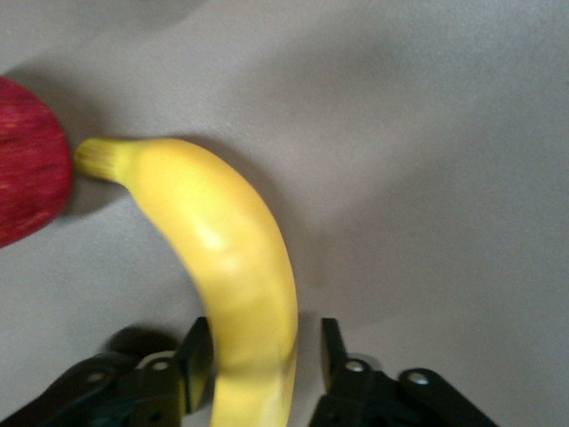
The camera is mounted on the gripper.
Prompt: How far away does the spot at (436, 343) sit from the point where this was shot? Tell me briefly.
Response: The estimated depth of the spot at (436, 343) from the camera is 0.171 meters.

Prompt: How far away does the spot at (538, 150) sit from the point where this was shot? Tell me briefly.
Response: The estimated depth of the spot at (538, 150) from the camera is 0.146 meters.

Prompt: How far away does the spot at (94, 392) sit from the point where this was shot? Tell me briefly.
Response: The estimated depth of the spot at (94, 392) from the camera is 0.100 meters.

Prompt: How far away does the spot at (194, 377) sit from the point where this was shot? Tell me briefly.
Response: The estimated depth of the spot at (194, 377) from the camera is 0.127 meters.

